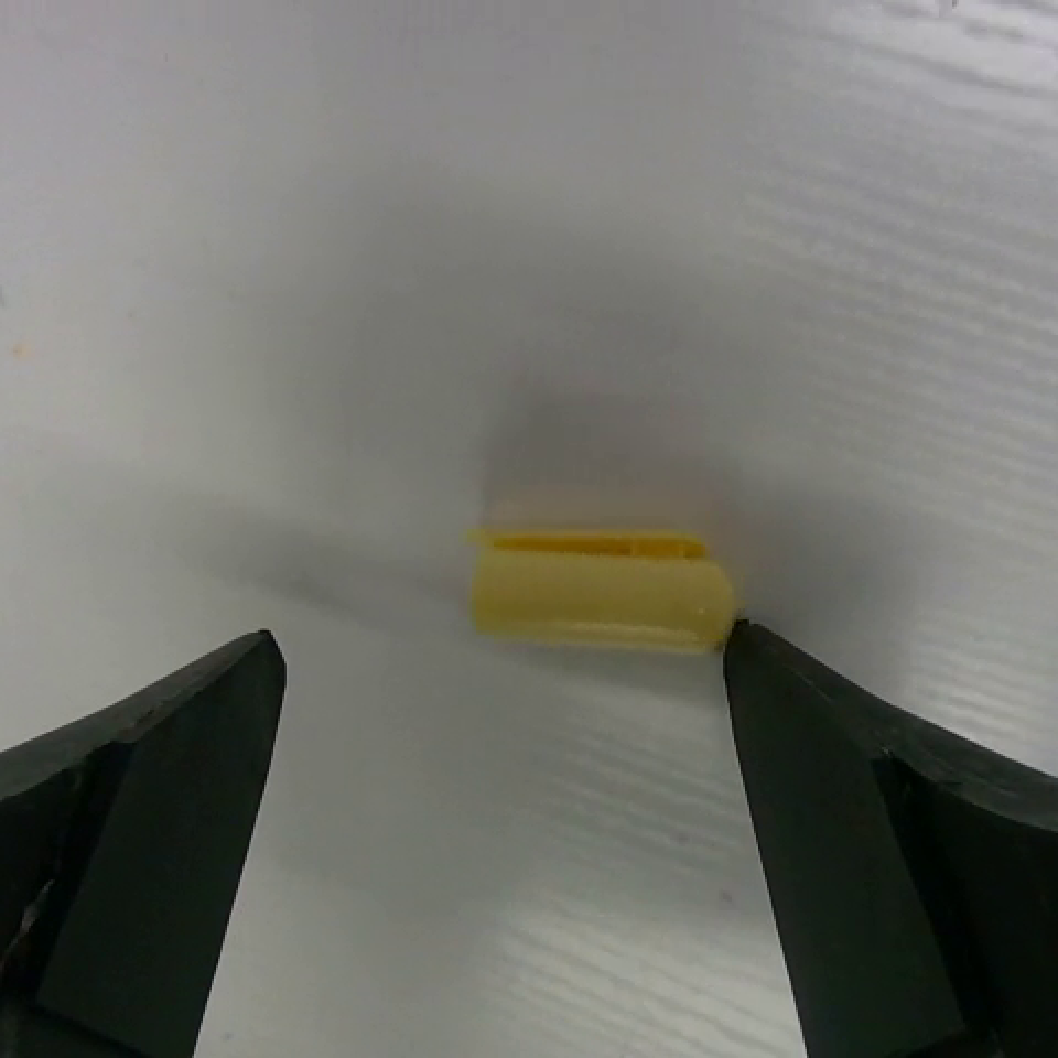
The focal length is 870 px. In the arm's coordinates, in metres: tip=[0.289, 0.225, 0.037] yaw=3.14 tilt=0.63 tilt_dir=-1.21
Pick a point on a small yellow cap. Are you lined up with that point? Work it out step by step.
Small yellow cap: at (600, 598)
Going straight down, the gripper lands at: (502, 648)
Gap right in the picture ≈ 0.017 m
Gap up in the picture ≈ 0.010 m
Picture right, in the arm's axes = (cos(yaw), sin(yaw)) = (cos(3.14), sin(3.14)) = (-1.000, 0.002)
Picture up, in the arm's axes = (-sin(yaw), cos(yaw)) = (-0.002, -1.000)
Move = gap right * picture right + gap up * picture up = 0.017 * (-1.000, 0.002) + 0.010 * (-0.002, -1.000) = (-0.017, -0.010) m
New position = tip + move = (0.289, 0.225) + (-0.017, -0.010) = (0.272, 0.215) m
Length of the move = sqrt((-0.017)^2 + (-0.010)^2) = 0.01972 m
Lined up (within 0.02 m)? 0.01972 < 0.02, so yes
